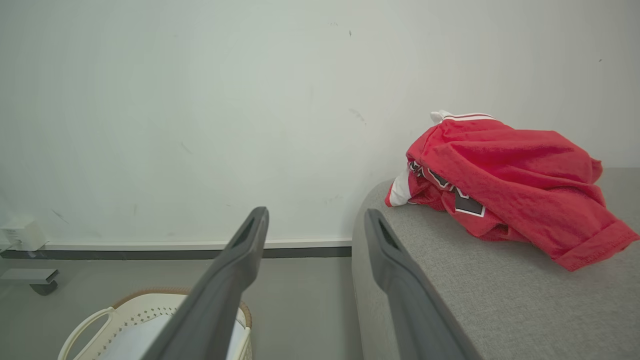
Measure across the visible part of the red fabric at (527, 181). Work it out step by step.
Physical size: about 12.2 cm
Opposite edges: (507, 239), (546, 131)
Size in pixels = sqrt((546 - 507)^2 + (239 - 131)^2) = 115 px
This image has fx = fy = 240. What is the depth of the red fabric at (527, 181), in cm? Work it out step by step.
Depth = focal length * physical size / size in pixels = 240 * 12.2 / 115 = 25.5 cm
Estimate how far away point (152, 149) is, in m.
0.607
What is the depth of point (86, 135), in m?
0.590
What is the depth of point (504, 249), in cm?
26.6
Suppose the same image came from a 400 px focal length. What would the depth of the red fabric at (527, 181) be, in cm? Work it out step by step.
Depth = focal length * physical size / size in pixels = 400 * 12.2 / 115 = 42.4 cm
